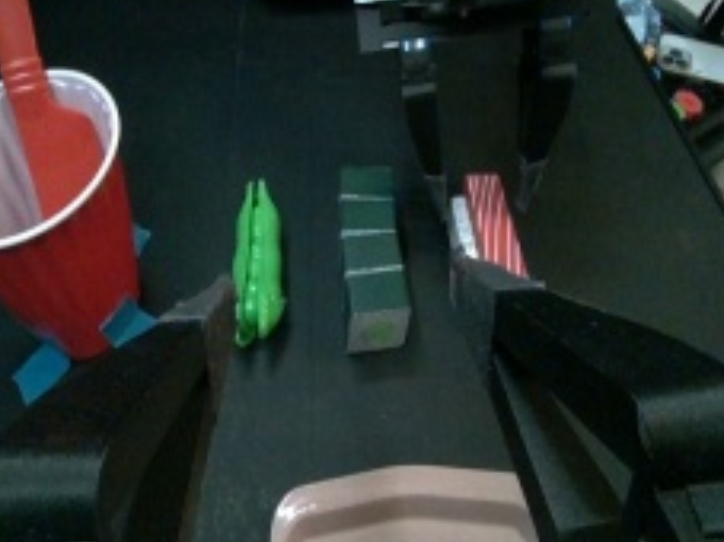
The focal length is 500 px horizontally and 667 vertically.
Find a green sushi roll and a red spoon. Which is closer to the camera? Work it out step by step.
Green sushi roll: at (259, 269), depth ~ 34.6 cm
Red spoon: at (4, 1), depth ~ 28.2 cm
Depths: 28.2 < 34.6
Closer to the camera: red spoon
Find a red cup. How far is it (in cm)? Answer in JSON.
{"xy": [23, 180], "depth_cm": 32.2}
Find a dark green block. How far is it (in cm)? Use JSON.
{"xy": [371, 256], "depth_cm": 33.7}
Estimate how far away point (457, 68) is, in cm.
50.3
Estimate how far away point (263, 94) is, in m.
0.473
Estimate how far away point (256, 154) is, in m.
0.433
